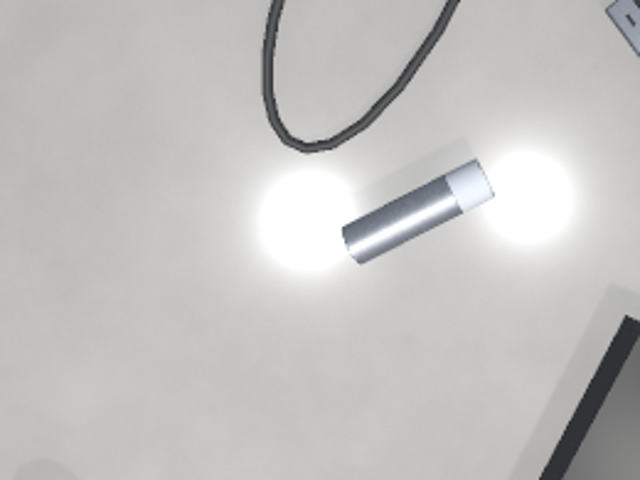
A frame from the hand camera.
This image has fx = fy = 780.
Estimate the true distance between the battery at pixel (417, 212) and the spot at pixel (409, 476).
136mm
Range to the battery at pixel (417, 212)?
320mm
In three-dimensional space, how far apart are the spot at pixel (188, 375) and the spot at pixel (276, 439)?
51mm
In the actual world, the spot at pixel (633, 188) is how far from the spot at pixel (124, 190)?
221mm
